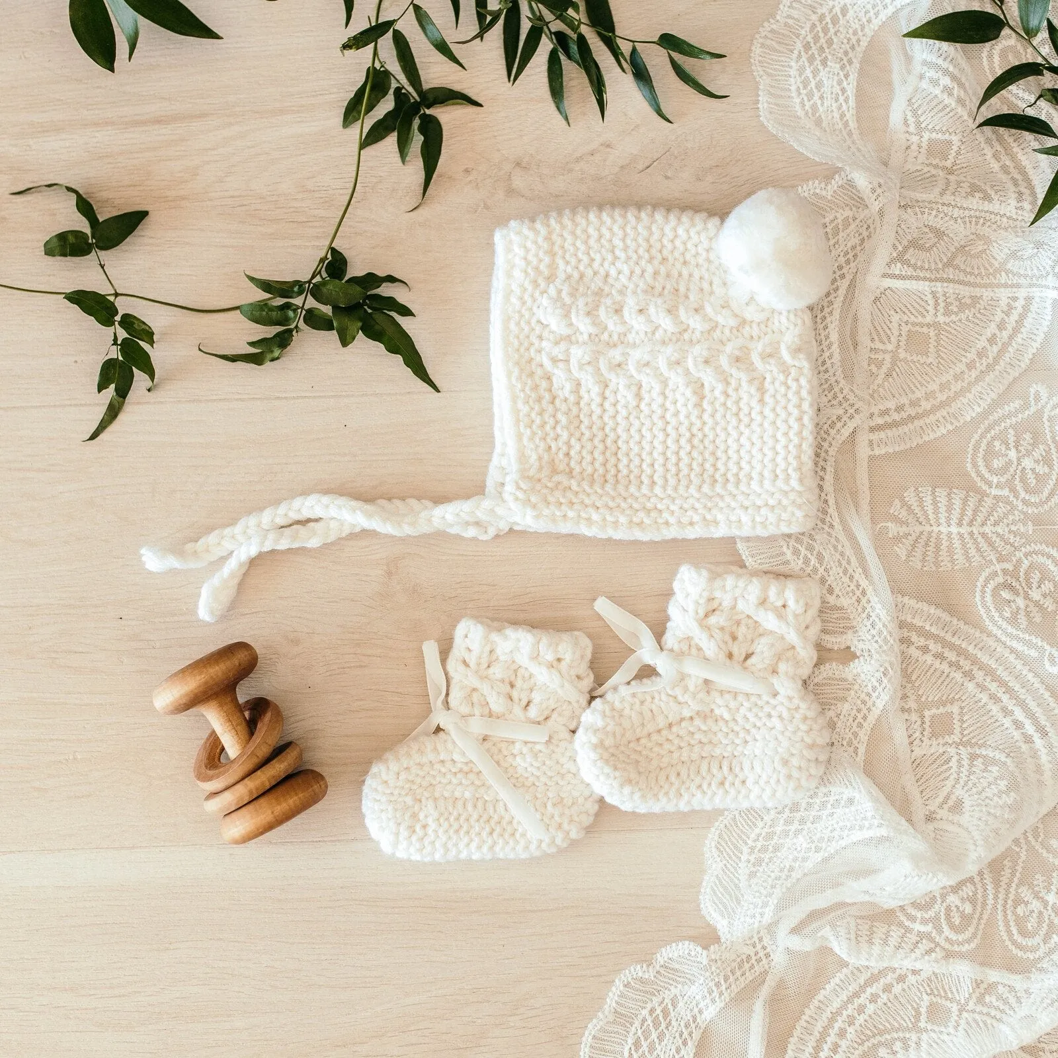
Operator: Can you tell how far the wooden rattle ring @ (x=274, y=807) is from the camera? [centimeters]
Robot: 55.7 cm
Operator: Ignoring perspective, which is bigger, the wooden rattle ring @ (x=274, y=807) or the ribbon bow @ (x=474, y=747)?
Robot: the ribbon bow
